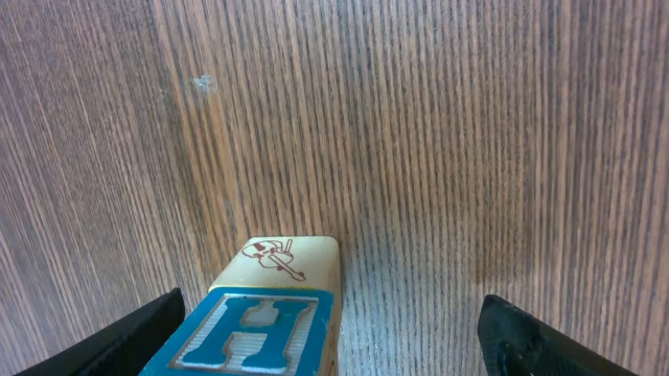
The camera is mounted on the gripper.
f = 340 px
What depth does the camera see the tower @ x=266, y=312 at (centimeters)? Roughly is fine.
approx. 7 centimeters
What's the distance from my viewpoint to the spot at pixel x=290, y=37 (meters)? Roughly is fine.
approx. 0.10 meters
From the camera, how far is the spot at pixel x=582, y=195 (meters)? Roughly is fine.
approx. 0.10 meters
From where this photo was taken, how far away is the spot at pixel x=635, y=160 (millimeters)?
approx. 96 millimeters
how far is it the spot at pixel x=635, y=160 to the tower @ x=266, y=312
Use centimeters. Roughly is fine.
approx. 11 centimeters
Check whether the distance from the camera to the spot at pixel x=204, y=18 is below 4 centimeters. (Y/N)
N
